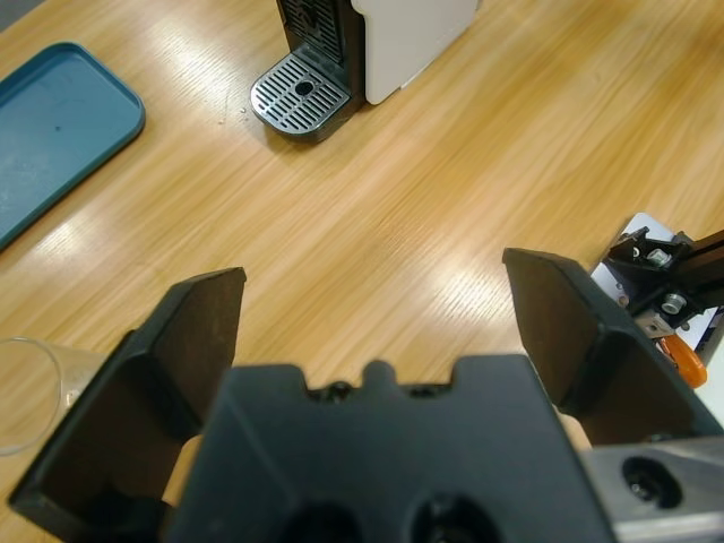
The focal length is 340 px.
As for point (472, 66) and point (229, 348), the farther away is point (472, 66).
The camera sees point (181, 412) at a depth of 84 millimetres.
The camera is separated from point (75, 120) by 343 millimetres.
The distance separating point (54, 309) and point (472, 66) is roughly 491 millimetres.
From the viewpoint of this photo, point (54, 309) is 299 millimetres away.
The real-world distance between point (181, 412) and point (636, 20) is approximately 626 millimetres.
